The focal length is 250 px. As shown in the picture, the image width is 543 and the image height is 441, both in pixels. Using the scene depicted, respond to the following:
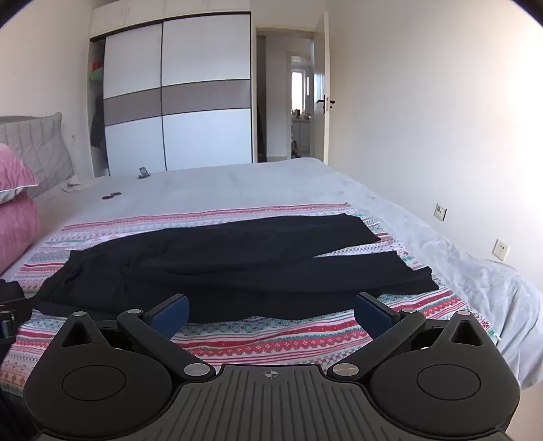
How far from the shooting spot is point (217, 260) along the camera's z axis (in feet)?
1.874

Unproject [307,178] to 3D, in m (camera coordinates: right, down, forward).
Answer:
(0.169, -0.302, 1.286)

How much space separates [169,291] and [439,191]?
151.1cm

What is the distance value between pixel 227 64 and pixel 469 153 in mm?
2026

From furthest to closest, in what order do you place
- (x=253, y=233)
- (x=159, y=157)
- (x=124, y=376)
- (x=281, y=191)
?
(x=159, y=157)
(x=281, y=191)
(x=253, y=233)
(x=124, y=376)

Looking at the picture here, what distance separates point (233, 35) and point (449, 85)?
181.4cm

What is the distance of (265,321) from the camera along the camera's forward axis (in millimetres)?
406

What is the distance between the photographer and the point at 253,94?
2.063 m

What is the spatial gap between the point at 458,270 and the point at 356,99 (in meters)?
1.916

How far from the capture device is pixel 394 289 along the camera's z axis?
0.456 metres

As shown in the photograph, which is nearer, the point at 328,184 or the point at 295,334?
the point at 295,334

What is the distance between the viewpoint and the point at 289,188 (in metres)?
1.136

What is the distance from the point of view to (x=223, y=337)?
37.0cm

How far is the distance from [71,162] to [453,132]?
2737mm

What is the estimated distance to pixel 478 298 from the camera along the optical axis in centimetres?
39.8

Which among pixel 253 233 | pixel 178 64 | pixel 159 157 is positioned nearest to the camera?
pixel 253 233

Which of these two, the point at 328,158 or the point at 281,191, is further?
the point at 328,158

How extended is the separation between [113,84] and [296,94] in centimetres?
266.4

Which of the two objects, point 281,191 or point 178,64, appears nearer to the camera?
point 281,191

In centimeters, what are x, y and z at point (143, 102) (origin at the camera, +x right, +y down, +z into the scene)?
(-124.8, -127.2, 190.2)

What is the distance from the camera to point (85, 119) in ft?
5.749

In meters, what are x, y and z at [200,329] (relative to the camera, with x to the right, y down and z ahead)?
(-0.123, 0.152, 0.382)

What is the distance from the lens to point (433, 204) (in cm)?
135.2
